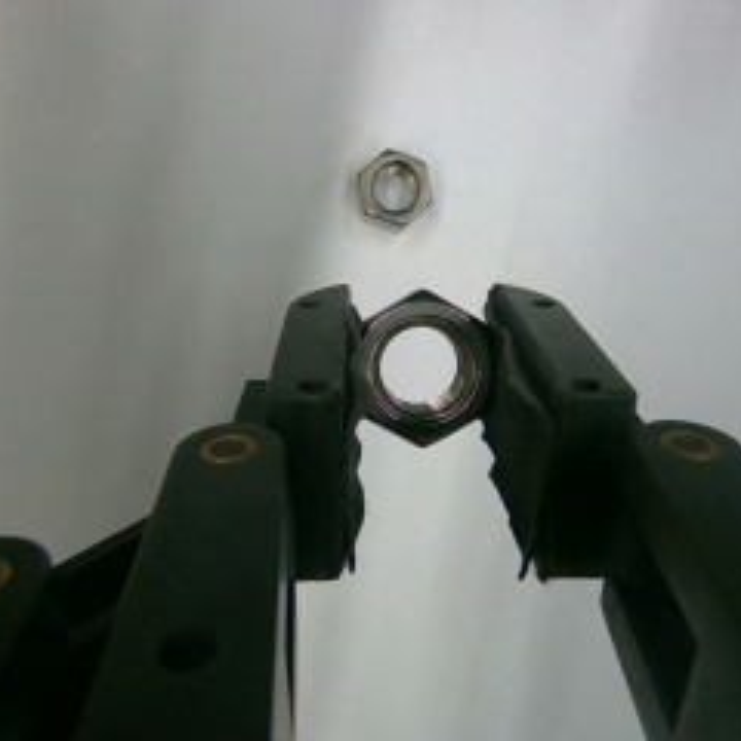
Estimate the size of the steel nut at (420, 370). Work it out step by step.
Physical size ≈ 2.1 cm
Edge pixels: (391, 431), (453, 306)
Size in pixels = √((453 - 391)² + (431 - 306)²) = 140 px
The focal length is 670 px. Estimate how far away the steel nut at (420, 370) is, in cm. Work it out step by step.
Depth = focal length × physical size / size in pixels = 670 × 2.1 / 140 = 10.1 cm
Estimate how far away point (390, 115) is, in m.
0.208
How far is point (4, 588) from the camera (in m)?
0.060
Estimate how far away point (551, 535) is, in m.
0.086
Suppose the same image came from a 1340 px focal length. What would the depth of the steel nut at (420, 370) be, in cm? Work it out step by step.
Depth = focal length × physical size / size in pixels = 1340 × 2.1 / 140 = 20.1 cm
